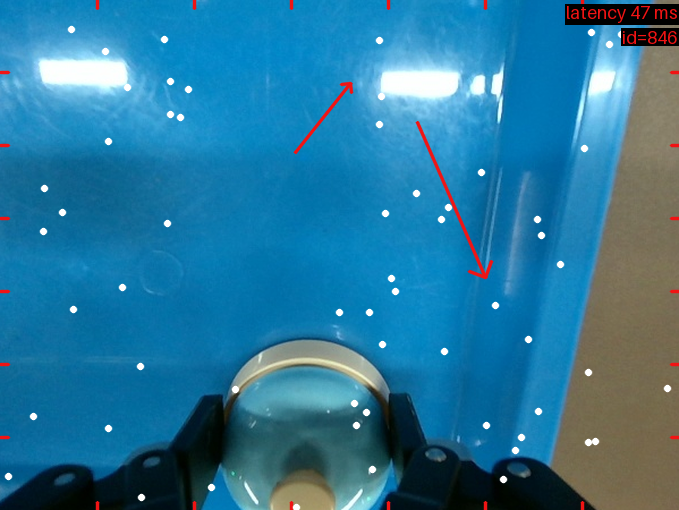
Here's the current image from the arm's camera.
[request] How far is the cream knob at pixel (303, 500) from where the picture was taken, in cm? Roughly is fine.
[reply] 13
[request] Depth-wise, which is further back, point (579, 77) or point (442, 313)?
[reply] point (442, 313)
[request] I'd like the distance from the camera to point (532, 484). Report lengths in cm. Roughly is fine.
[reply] 10
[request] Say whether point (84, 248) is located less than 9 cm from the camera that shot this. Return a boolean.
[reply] false
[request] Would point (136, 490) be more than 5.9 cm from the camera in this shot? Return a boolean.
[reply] true
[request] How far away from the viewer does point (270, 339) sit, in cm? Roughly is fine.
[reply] 16
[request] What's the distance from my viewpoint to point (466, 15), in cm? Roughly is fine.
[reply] 14
